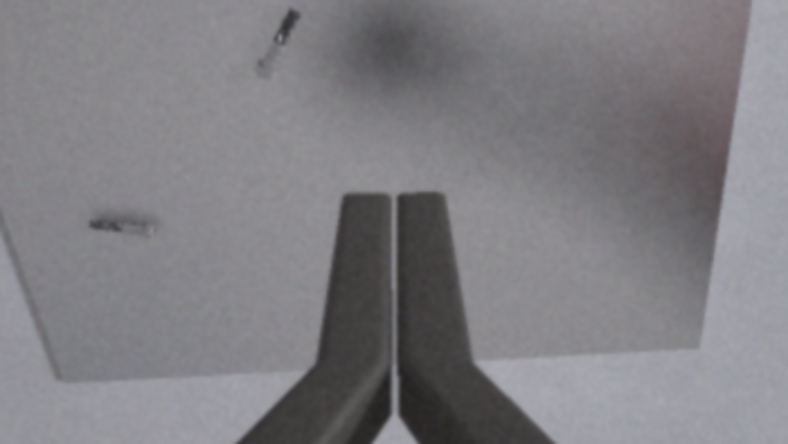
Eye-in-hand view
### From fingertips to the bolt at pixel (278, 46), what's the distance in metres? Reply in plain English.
The gap from the gripper tips to the bolt at pixel (278, 46) is around 0.08 m.

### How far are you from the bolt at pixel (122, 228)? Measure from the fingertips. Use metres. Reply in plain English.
Distance from the fingertips to the bolt at pixel (122, 228): 0.13 m.

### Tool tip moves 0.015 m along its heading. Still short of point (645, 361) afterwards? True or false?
true

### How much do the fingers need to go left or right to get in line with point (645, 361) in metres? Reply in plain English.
The arm's lateral step to align the jaws with point (645, 361) is 0.09 m right.

